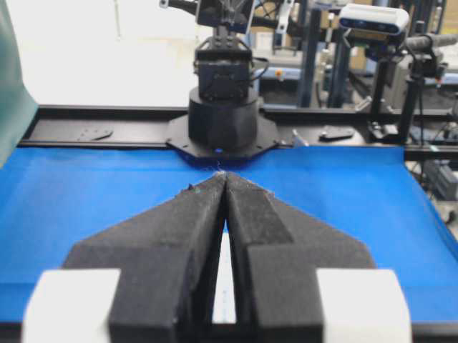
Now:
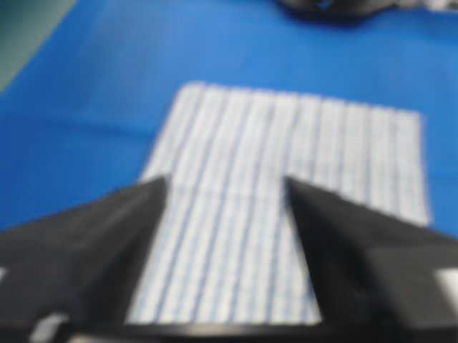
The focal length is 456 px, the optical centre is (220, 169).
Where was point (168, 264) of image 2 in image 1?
out of view
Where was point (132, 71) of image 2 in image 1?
[55, 222]
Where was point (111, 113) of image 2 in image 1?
[37, 261]
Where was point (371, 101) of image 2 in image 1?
hidden
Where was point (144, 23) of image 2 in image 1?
[64, 181]
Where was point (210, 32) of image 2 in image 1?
[122, 182]
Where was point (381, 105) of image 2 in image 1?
hidden
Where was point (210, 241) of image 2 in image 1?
out of view
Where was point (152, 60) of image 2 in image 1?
[72, 211]
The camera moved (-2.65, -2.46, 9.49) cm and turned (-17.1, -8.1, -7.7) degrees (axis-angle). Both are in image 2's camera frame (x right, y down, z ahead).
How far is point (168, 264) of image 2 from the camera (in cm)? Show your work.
In image 1: out of view, so can't triangulate
Depth ~ 36.0 cm
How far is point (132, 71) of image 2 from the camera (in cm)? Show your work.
In image 1: (55, 222)
Lens distortion: small
Corrected for the turn = (55, 222) rotated by (17.1, 8.1, 7.7) degrees = (127, 68)
Disparity in x = 127 - 132 = -5 px, too small to triangulate
Depth ~ 53.1 cm
